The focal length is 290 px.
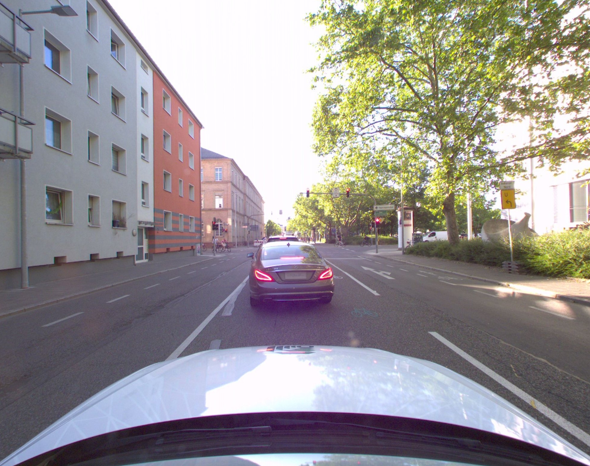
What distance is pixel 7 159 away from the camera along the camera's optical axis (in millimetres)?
8220

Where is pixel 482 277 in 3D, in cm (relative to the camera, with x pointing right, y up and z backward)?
(667, -158, -1059)

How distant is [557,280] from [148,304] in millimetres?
11928

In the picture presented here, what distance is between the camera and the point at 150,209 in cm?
1766

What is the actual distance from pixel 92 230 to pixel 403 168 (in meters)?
18.6

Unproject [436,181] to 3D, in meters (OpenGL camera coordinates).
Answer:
(7.97, 2.86, -16.73)

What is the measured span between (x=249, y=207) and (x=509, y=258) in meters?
54.5

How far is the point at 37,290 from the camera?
339 inches

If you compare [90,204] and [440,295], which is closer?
[440,295]

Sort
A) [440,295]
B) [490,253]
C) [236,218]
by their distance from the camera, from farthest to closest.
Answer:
[236,218], [490,253], [440,295]

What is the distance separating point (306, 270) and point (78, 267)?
10.8 metres

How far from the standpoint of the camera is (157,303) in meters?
7.16

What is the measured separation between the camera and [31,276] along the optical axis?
31.1 ft

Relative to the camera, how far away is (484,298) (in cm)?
733

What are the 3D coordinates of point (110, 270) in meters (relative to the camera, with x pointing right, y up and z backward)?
(-8.91, -1.78, -13.65)

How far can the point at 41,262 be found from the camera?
31.8 feet

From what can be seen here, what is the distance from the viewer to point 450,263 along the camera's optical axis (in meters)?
15.1

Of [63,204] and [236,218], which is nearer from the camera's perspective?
[63,204]

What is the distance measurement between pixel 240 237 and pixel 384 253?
105ft

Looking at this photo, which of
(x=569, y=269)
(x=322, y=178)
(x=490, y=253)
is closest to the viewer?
(x=569, y=269)

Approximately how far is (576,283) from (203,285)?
11.2 m

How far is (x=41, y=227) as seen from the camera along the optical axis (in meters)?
9.71

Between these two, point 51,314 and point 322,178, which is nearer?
point 51,314
